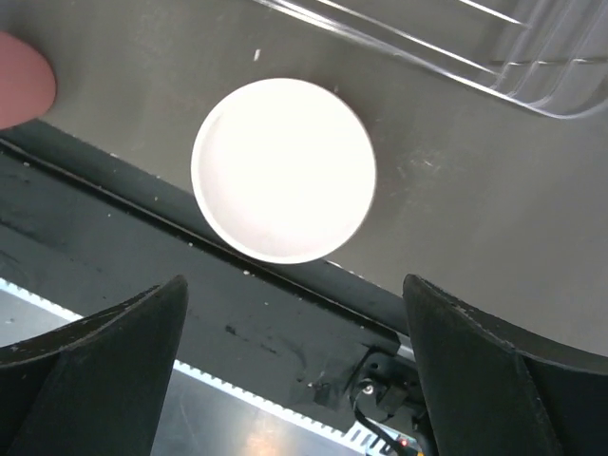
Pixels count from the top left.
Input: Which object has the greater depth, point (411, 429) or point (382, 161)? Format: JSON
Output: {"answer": "point (411, 429)"}
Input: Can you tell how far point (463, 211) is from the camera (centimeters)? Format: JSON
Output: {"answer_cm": 28.6}
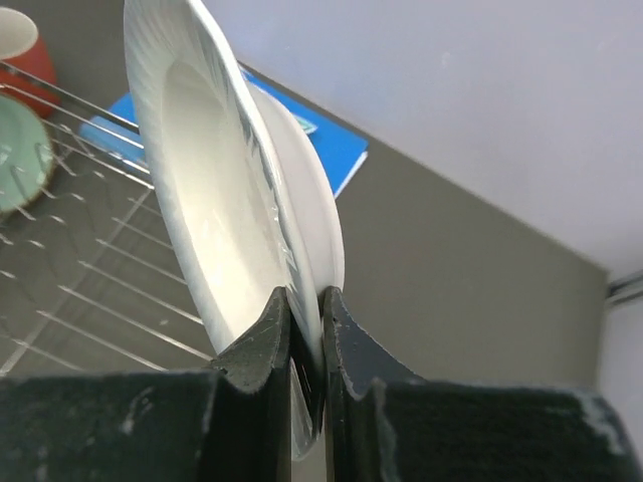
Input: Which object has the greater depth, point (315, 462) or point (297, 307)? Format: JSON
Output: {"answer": "point (315, 462)"}
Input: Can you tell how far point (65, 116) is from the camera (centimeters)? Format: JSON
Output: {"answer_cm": 51.2}
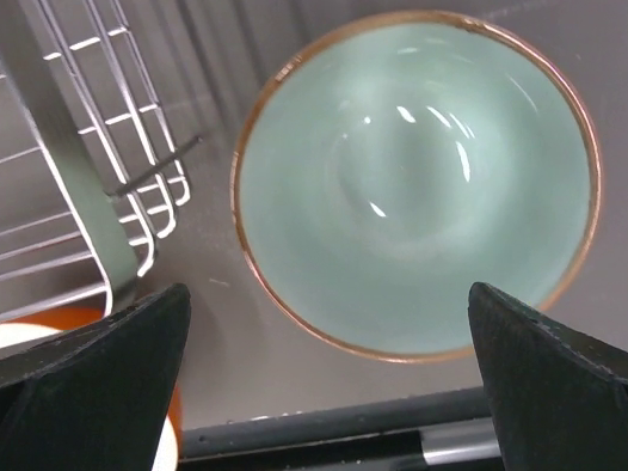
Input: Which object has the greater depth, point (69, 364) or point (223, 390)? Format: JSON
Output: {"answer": "point (223, 390)"}
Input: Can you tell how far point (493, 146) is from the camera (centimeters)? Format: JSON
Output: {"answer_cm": 18.1}
